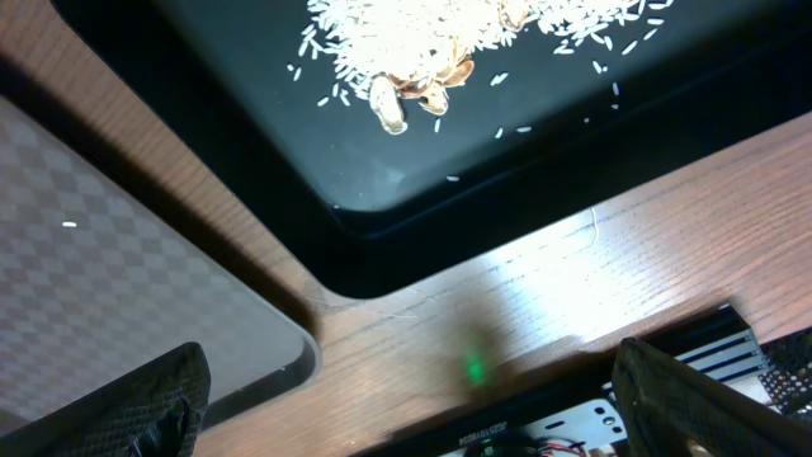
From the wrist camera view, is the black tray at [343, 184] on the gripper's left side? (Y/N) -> Y.
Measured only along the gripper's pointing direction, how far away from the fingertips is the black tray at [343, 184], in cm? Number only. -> 13.6
